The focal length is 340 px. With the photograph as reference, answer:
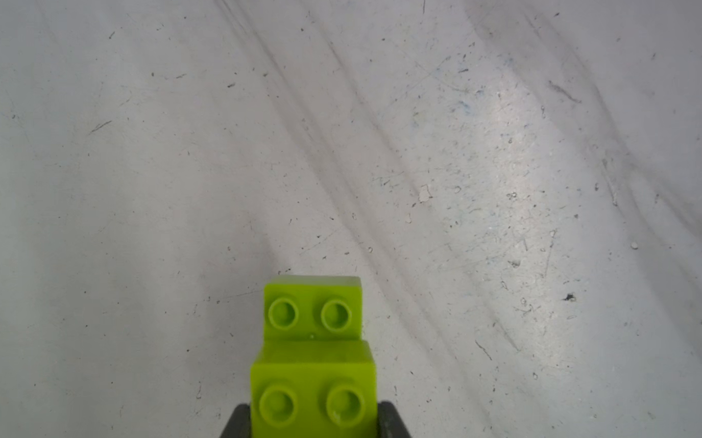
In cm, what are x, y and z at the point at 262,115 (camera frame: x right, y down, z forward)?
(-5.1, -5.6, 19.4)

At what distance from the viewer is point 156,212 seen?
0.193 meters

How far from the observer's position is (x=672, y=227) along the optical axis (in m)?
0.205

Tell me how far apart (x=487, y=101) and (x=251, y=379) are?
0.181m

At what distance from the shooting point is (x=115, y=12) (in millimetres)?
189

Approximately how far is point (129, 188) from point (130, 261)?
41mm

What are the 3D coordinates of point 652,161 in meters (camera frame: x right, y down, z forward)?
(0.159, -0.029, 0.204)

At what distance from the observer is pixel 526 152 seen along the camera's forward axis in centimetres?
20.1

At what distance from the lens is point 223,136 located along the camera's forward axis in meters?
0.194

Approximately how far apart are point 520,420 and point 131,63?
11.64 inches

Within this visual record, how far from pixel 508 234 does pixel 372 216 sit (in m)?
0.074

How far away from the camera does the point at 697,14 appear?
202 millimetres

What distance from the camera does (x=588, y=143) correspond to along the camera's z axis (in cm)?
20.2

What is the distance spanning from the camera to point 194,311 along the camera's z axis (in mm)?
196

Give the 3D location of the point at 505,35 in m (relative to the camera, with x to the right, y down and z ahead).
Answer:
(0.082, -0.093, 0.199)

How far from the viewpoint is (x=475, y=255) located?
20.1cm

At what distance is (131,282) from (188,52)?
0.133 metres

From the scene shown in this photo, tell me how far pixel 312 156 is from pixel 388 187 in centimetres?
4.6
